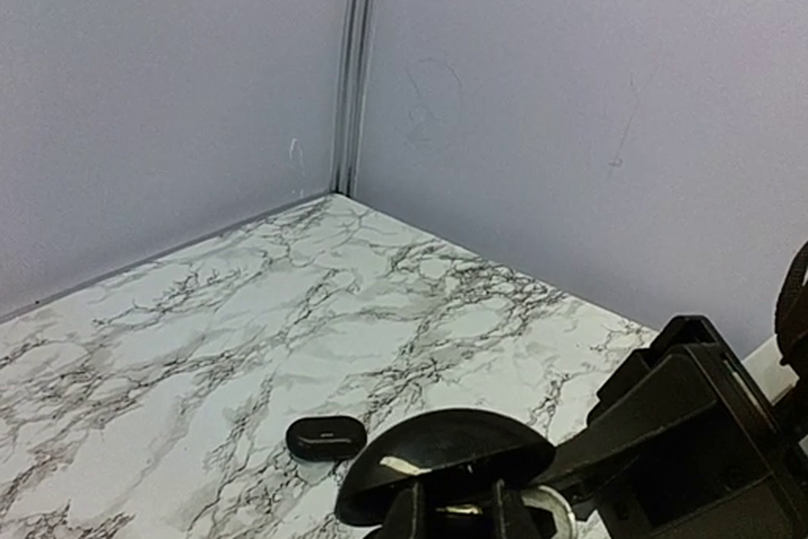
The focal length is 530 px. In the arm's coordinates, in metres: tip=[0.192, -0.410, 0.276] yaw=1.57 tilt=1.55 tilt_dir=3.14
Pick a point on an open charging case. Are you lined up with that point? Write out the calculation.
Open charging case: at (444, 449)
Where the gripper would land if it went straight down: (456, 520)
Gap right in the image: about -0.004 m
Gap up in the image: about 0.010 m
Image right, in the arm's axes = (cos(yaw), sin(yaw)) = (cos(1.57), sin(1.57)) = (0.001, 1.000)
Image up, in the arm's axes = (-sin(yaw), cos(yaw)) = (-1.000, 0.001)
Move = gap right * image right + gap up * image up = -0.004 * (0.001, 1.000) + 0.010 * (-1.000, 0.001) = (-0.010, -0.004) m
Target = tip + move = (0.192, -0.410) + (-0.010, -0.004) = (0.182, -0.414) m
Length of the move = sqrt((-0.010)^2 + (-0.004)^2) = 0.011 m
Lined up (within 0.02 m)? 0.011 < 0.02, so yes
